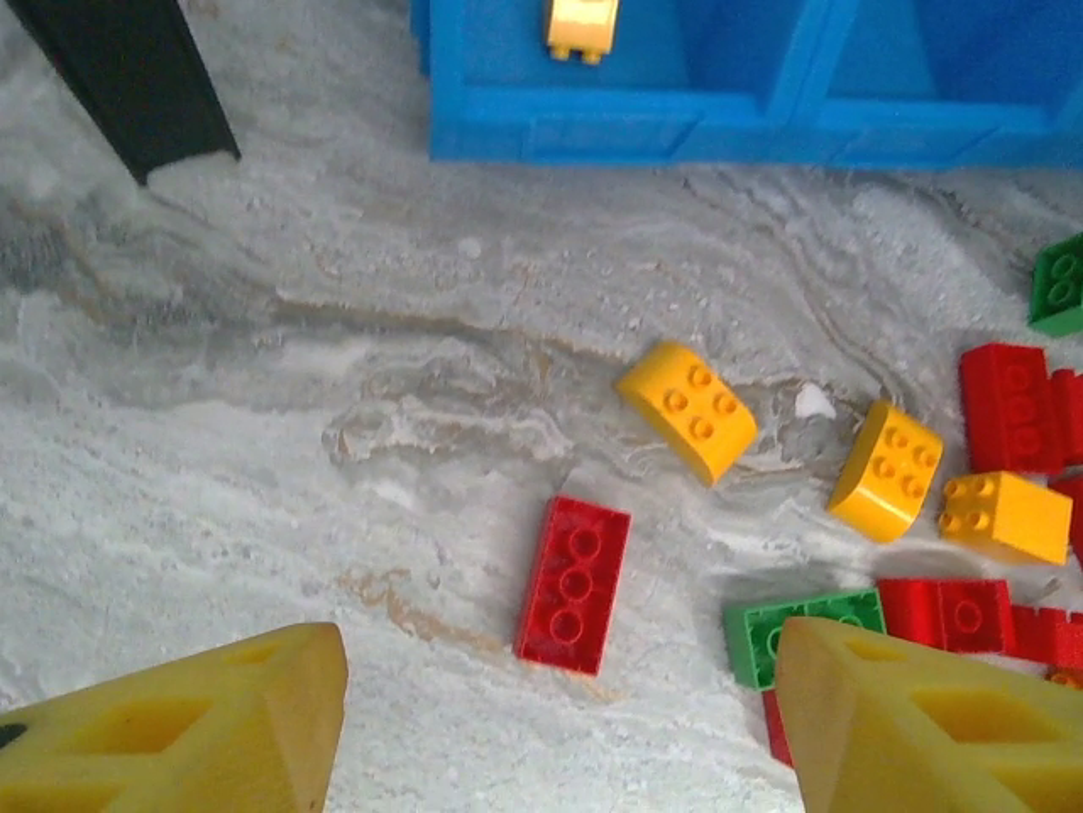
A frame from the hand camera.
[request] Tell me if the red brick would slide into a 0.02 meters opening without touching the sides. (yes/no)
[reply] no
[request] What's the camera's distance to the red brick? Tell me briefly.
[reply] Estimated at 0.26 meters.
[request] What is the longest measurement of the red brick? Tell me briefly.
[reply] close to 0.06 meters
